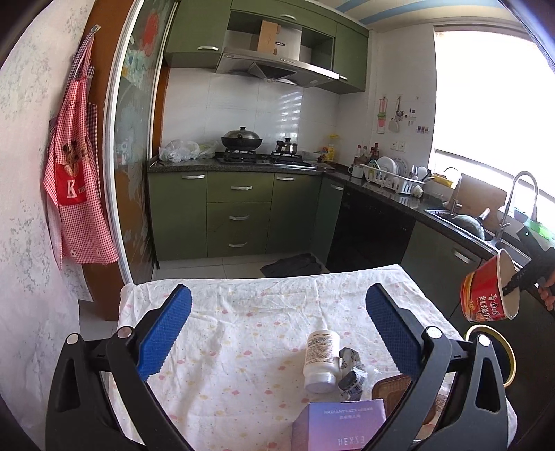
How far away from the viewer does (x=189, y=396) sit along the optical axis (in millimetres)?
187

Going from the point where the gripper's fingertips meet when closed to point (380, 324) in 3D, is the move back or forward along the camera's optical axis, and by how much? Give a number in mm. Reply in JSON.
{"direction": "back", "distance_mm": 44}

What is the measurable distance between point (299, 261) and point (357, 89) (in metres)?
1.71

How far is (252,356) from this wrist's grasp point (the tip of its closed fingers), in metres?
0.20

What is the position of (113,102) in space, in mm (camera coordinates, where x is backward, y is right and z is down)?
(-495, -581, -452)

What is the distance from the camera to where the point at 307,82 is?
5.327ft

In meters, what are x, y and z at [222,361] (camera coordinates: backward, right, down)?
(-0.246, -0.072, 0.183)

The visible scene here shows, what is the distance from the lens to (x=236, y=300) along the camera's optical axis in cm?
34.7

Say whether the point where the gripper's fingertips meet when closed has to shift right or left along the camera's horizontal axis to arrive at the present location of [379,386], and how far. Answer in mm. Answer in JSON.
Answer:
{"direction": "right", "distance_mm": 118}

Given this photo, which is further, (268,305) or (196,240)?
(196,240)

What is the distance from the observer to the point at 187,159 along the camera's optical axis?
58.26 inches

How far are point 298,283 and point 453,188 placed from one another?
138.9cm

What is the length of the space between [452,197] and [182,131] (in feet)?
6.96

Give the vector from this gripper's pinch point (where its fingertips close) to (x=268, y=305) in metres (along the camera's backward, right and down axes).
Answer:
(-0.224, -0.012, 0.098)

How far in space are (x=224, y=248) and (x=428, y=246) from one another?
1.35 metres

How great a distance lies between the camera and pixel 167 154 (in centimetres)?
134.4

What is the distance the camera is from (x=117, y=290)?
79.6 cm

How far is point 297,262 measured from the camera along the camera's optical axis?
180.8 cm

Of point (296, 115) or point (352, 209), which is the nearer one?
point (352, 209)

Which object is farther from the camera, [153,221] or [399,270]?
[153,221]

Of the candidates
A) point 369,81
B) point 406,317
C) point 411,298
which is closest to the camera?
point 406,317

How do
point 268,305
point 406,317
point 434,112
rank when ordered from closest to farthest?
1. point 406,317
2. point 268,305
3. point 434,112

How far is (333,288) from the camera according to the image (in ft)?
1.32

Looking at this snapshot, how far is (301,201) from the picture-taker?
5.431ft

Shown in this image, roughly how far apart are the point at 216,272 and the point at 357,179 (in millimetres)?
1279

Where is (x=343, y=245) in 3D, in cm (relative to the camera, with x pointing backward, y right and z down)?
(-144.7, 47.8, 11.5)

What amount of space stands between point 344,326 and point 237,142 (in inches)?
57.02
